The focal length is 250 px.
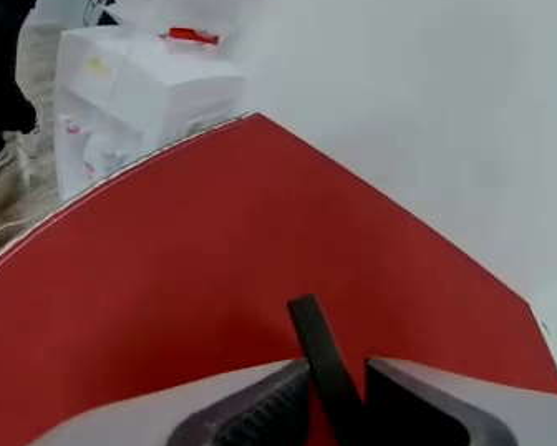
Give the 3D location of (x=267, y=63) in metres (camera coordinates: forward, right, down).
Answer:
(0.571, -0.039, -0.389)

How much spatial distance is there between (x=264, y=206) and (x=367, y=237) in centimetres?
19.7

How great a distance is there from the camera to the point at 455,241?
0.622 metres

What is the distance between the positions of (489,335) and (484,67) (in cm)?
60.9

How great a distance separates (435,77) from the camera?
45.6 cm

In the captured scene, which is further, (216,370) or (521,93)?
(521,93)

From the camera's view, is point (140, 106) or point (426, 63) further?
point (426, 63)

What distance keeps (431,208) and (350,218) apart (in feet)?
1.045

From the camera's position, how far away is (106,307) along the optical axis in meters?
0.189

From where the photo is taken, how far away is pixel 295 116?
616mm

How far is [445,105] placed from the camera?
47.5 cm

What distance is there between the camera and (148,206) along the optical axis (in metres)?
0.284

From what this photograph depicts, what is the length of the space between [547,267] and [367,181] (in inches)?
28.18

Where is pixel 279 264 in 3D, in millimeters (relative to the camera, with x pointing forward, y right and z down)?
(303, 0, 50)

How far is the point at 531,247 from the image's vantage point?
0.533m

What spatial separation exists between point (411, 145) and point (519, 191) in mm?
344

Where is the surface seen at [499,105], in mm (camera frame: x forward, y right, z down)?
(419, 504, -296)

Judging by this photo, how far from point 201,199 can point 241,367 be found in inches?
8.25

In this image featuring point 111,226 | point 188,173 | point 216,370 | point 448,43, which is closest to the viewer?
point 216,370

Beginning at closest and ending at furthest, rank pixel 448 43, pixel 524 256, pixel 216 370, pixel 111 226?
pixel 216 370 → pixel 111 226 → pixel 448 43 → pixel 524 256

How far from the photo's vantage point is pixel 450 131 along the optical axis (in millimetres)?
497

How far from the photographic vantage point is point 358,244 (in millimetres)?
407

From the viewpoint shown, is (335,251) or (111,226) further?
(335,251)
